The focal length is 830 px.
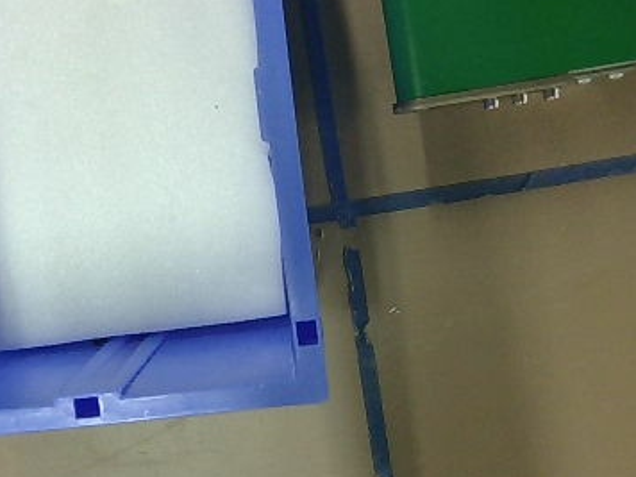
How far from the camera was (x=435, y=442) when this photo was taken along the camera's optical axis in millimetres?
483

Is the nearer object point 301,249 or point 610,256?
point 301,249

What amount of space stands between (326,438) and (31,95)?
25.4 centimetres

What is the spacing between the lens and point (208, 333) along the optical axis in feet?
1.45

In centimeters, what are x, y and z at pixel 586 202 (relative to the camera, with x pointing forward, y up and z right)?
(47.5, 2.0, 14.8)

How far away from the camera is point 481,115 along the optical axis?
1.541 feet

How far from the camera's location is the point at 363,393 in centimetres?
48.0

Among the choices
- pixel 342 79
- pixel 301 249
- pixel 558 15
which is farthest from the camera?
pixel 342 79

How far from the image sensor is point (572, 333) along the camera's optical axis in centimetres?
48.1

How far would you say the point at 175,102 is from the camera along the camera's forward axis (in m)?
0.43

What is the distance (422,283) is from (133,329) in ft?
0.54

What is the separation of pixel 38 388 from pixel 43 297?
0.257 feet

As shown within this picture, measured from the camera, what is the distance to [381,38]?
0.46 metres

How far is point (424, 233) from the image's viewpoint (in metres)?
0.47

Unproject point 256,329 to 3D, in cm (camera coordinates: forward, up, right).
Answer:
(43.3, -4.8, -3.2)

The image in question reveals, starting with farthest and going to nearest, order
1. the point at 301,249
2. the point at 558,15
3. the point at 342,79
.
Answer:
the point at 342,79
the point at 558,15
the point at 301,249

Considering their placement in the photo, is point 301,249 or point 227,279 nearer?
point 301,249

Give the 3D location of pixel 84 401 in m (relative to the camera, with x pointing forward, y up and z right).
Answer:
(0.336, -0.068, -0.097)

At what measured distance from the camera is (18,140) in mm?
430

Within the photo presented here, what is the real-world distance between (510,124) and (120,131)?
0.21m

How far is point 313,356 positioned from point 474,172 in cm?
18.1

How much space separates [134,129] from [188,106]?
0.102ft

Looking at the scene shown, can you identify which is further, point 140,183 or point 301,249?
point 140,183
